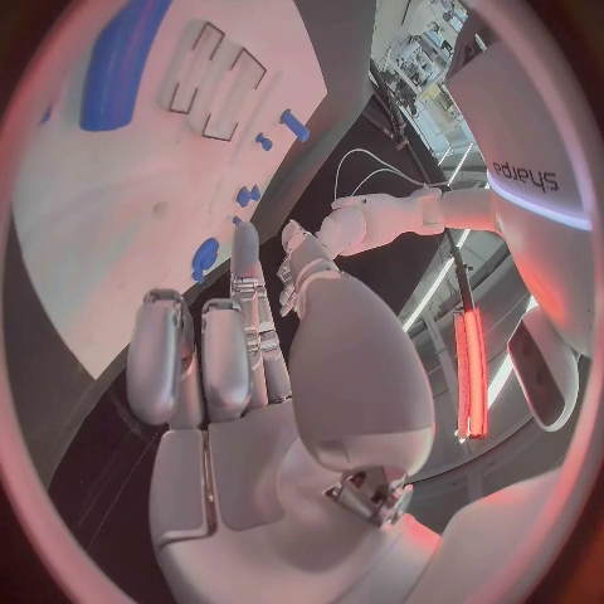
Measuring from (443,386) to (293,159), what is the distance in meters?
3.027

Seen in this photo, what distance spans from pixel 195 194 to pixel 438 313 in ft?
11.651

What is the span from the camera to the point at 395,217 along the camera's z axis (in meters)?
0.385

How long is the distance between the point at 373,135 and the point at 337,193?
261 millimetres

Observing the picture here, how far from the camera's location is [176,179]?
0.414ft

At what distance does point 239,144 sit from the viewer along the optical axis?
16.8 cm

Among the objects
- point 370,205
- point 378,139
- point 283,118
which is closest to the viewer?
point 283,118

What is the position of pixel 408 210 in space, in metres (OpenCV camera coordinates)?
(0.313, -0.202, 0.390)

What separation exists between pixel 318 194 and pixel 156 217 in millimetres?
659

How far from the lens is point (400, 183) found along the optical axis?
56.9 cm

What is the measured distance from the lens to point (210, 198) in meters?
0.198

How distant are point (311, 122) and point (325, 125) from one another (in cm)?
9.3

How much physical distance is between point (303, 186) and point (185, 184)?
0.578m

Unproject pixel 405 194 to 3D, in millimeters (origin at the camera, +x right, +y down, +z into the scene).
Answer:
(464, -362, 579)

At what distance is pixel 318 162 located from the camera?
54.2 cm

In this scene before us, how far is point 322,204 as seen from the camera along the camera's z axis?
679 millimetres

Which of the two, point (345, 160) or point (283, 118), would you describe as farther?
point (345, 160)

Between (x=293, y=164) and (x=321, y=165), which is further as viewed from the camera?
(x=321, y=165)

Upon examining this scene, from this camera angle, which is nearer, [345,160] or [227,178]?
[227,178]

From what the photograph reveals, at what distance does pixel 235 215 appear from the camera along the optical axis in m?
0.284

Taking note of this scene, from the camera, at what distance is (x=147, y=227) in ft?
0.418

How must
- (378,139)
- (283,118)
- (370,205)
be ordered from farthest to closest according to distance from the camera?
(378,139)
(370,205)
(283,118)

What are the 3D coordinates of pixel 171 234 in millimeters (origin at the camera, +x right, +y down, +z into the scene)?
(-154, -66, 171)
